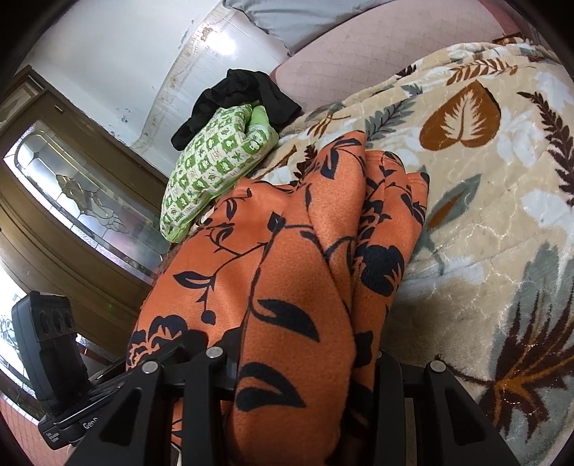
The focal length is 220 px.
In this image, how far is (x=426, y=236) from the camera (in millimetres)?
156

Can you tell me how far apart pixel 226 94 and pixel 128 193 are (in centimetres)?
85.2

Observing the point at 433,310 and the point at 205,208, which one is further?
the point at 205,208

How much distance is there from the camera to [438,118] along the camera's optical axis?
203 mm

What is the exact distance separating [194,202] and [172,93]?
27.39 inches

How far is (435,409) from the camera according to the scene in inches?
1.85

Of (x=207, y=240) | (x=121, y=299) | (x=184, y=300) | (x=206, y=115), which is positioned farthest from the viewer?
(x=121, y=299)

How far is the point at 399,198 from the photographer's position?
12.4 cm

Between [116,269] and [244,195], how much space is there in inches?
40.94

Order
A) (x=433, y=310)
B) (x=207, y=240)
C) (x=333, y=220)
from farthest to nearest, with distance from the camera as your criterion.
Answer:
(x=207, y=240), (x=433, y=310), (x=333, y=220)

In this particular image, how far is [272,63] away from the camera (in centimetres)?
59.1

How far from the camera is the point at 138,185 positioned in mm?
1003

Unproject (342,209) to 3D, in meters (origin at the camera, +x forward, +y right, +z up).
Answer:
(0.099, 0.024, 0.020)

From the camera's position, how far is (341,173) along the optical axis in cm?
11.2

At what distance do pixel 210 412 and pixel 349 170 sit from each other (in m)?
0.126

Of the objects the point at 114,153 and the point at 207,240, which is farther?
the point at 114,153

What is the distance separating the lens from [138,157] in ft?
3.249

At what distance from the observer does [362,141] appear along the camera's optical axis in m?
0.133

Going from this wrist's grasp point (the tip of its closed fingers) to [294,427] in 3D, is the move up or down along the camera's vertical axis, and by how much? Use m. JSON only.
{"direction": "down", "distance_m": 0.017}

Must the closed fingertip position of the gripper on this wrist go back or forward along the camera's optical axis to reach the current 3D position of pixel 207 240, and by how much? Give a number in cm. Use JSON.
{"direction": "forward", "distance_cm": 7.1}

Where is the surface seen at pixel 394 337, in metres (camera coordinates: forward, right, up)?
(0.131, 0.071, -0.059)

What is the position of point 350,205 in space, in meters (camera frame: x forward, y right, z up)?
(0.102, 0.029, 0.022)

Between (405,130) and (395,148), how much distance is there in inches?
1.69

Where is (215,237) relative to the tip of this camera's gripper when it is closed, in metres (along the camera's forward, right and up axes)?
(0.071, -0.073, 0.050)

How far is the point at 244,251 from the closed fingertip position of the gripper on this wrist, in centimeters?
7.1

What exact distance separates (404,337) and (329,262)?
0.304 ft

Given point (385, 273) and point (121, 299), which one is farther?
point (121, 299)
